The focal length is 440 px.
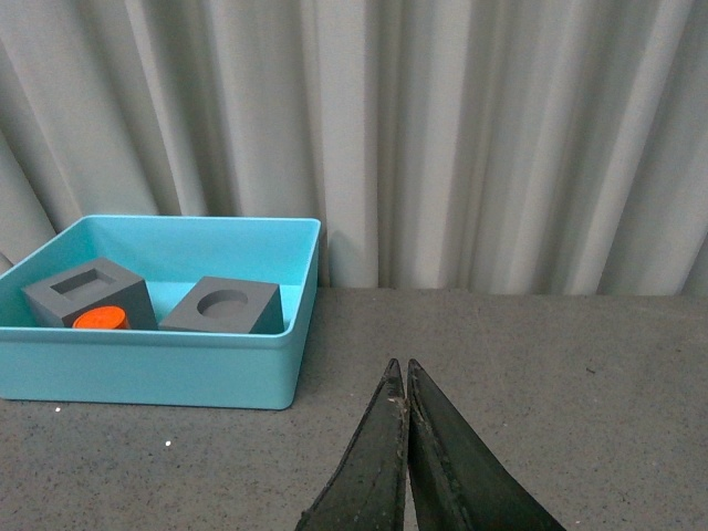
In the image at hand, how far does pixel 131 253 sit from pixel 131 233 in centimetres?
3.1

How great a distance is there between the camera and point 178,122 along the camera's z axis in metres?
0.52

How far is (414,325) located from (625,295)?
1.020ft

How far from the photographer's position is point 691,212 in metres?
0.54

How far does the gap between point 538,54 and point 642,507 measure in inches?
17.59

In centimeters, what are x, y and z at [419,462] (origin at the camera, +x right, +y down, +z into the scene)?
(1.2, 3.4, 7.8)

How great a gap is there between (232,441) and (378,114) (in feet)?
1.27

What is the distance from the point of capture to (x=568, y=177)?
57.0 centimetres

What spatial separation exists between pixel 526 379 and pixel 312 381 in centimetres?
22.7

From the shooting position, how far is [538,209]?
55.6 centimetres

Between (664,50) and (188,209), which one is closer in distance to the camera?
(664,50)

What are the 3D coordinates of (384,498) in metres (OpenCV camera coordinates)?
(0.004, 0.032, 0.061)

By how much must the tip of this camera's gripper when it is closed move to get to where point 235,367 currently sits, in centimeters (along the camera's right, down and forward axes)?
(-11.5, 6.4, 29.3)

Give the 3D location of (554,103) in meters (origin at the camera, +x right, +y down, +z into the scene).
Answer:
(0.222, -0.186, 0.486)

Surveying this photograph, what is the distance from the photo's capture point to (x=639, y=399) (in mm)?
442

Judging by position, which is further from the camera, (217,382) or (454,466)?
(217,382)

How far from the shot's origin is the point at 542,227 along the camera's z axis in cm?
57.2

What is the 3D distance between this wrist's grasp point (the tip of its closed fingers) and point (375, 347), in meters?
0.41

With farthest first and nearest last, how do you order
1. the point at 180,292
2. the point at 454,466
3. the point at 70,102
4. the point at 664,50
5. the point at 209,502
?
the point at 180,292
the point at 70,102
the point at 664,50
the point at 209,502
the point at 454,466

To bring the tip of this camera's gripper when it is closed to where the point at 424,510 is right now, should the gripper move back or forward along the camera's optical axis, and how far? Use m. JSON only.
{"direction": "back", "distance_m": 0.022}

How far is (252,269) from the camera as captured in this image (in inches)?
24.04

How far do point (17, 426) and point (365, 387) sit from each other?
1.098ft

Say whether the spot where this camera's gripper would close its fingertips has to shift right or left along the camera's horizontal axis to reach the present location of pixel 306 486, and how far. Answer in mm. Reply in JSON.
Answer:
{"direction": "left", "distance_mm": 47}

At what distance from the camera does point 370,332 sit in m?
0.53

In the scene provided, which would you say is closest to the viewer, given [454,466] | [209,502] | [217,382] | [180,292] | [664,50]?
[454,466]

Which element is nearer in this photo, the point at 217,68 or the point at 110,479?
the point at 110,479

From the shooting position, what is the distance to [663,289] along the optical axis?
606mm
